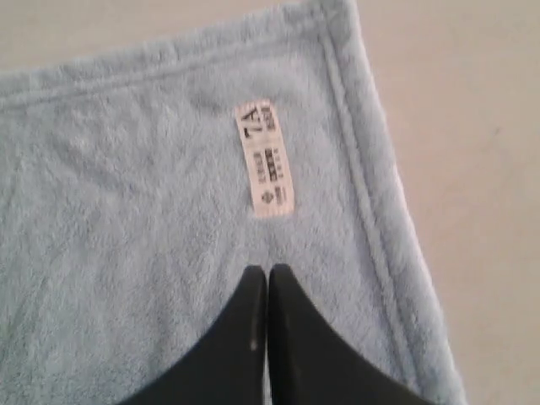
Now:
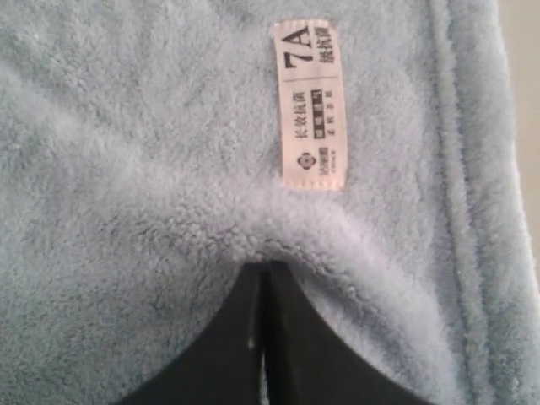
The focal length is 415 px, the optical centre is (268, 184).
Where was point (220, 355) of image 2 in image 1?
on the gripper
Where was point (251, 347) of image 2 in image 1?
on the gripper
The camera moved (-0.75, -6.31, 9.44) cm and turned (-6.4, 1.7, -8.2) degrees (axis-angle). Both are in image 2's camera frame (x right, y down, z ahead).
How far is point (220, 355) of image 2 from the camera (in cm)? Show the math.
Match in image 1: it moves with the camera, so can't triangulate
Depth by eye ≈ 7.2 cm
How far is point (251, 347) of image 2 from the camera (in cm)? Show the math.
Match in image 1: it moves with the camera, so can't triangulate
Depth by eye ≈ 7.6 cm
